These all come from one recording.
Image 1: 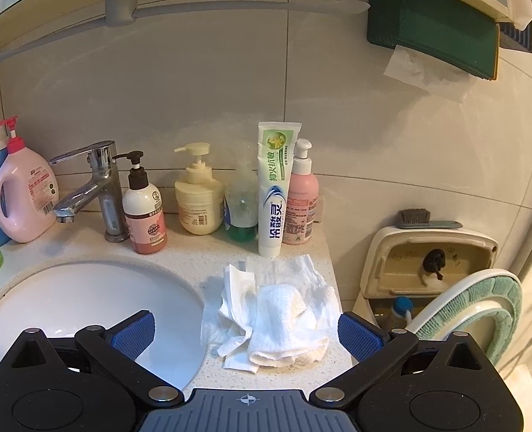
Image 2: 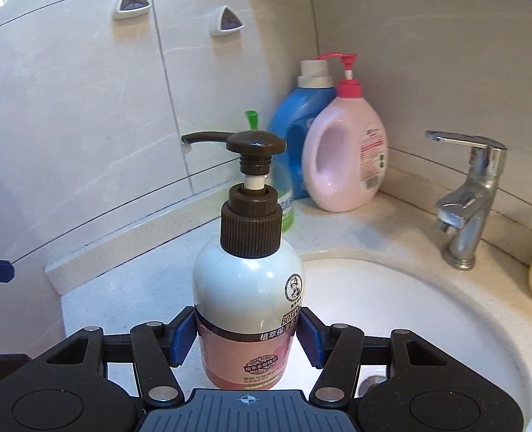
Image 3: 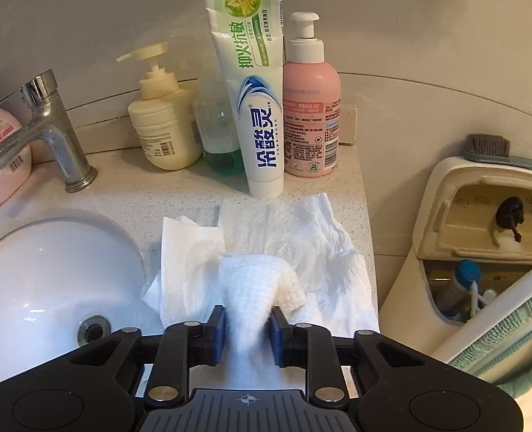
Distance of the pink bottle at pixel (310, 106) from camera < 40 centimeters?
yes
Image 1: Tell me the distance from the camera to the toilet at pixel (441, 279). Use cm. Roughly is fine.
50
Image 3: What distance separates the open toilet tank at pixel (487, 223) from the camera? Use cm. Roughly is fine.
35
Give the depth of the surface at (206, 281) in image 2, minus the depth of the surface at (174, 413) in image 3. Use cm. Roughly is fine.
6
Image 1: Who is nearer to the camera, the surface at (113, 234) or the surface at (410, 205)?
surface at (113, 234)
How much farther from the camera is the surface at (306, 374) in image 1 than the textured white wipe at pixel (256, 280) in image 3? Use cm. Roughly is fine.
12
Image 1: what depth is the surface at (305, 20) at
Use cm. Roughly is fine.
35
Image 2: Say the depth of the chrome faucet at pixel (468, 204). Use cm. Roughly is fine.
22
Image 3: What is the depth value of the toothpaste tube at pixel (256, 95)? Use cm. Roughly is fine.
20
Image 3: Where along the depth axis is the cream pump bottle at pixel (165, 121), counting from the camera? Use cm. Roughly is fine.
26
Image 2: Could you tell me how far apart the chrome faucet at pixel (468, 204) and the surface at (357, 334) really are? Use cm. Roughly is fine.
21
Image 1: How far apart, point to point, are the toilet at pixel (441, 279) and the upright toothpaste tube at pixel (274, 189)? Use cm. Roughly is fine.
41
